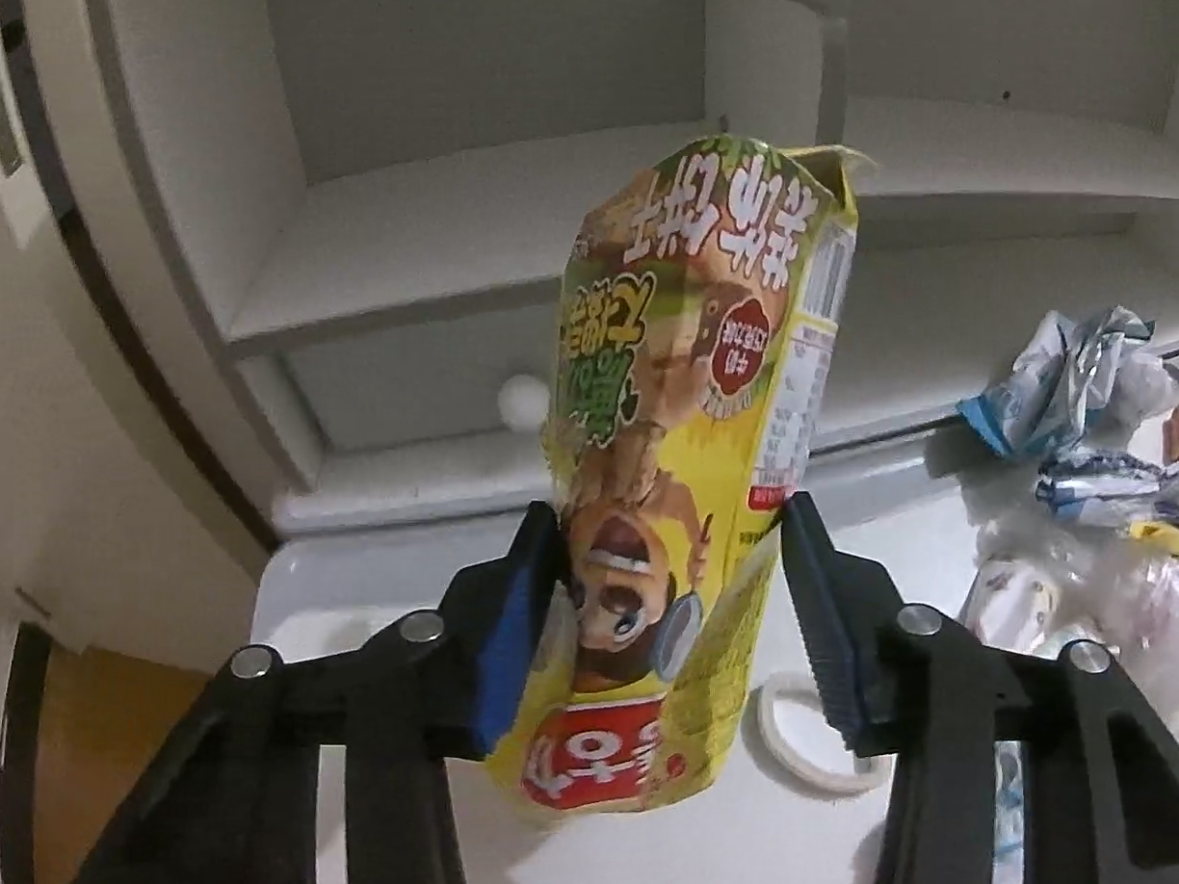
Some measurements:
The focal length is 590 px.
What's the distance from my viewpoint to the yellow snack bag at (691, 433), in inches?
4 in.
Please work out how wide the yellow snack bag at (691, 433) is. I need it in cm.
5 cm.
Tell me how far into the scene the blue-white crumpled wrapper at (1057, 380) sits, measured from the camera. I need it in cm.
25 cm.
